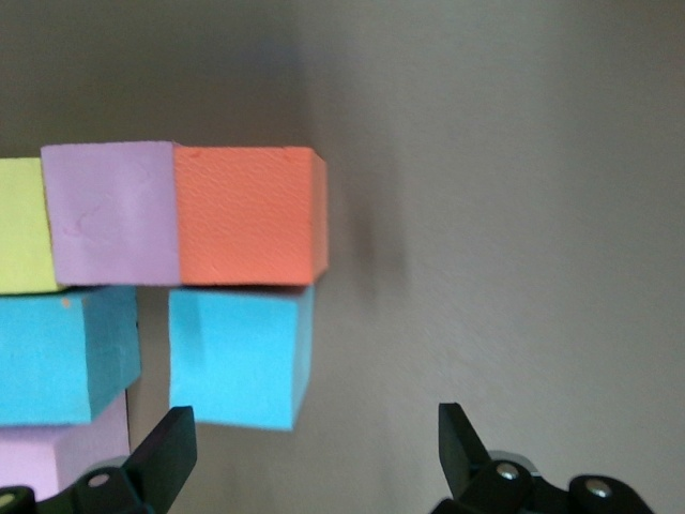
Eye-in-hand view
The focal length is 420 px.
Prompt: Compared to the purple block @ (110,192), does the cyan cube @ (241,342) lie to the left or the right in this wrist-camera image?
Response: right

Prompt: Horizontally in the photo, is the path from the purple block @ (110,192) to the orange block @ (253,220) to the right or to the left?
Response: right

Prompt: Vertically in the frame, which direction is the cyan cube @ (241,342) from the purple block @ (110,192): down or up?
Response: down

